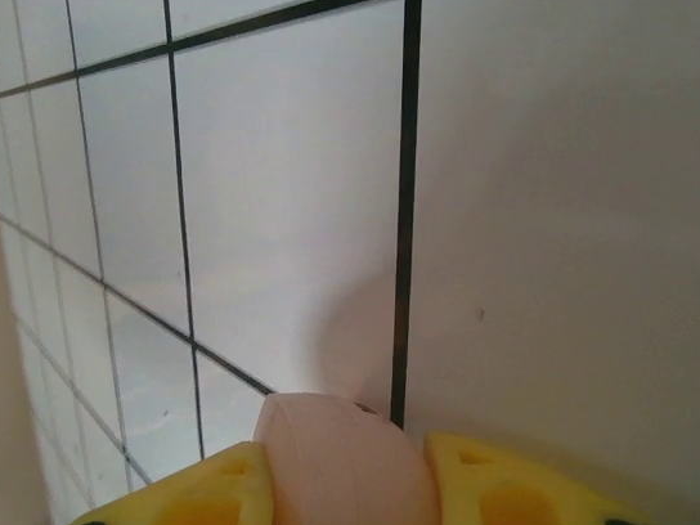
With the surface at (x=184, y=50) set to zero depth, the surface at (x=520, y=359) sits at -68 millimetres.
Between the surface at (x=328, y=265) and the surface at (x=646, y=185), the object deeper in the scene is the surface at (x=328, y=265).
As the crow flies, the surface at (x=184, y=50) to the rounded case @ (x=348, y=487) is 136 millimetres.
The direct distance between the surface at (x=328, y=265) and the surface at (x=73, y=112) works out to 193 millimetres.
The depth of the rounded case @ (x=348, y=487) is 73 millimetres.
